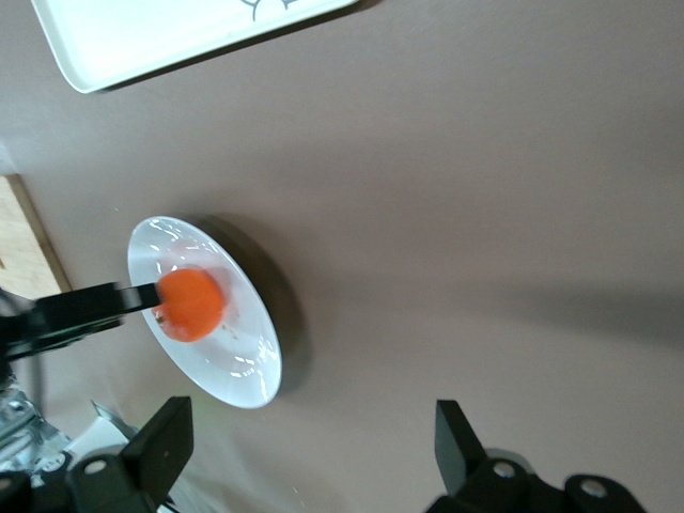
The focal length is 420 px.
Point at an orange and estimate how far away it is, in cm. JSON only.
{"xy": [188, 314], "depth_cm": 39.3}
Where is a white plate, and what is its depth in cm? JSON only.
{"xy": [236, 363], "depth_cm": 45.6}
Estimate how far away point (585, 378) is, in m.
0.258
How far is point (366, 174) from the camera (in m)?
0.285
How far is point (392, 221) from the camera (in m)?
0.289
